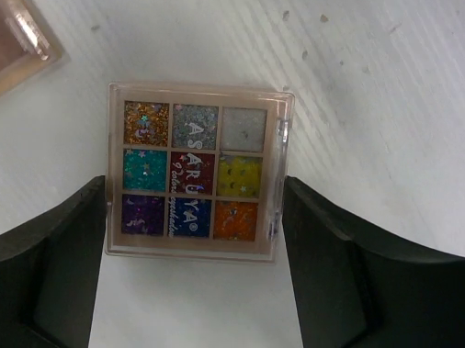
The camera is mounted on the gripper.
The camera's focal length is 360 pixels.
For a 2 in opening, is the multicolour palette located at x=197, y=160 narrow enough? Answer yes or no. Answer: no
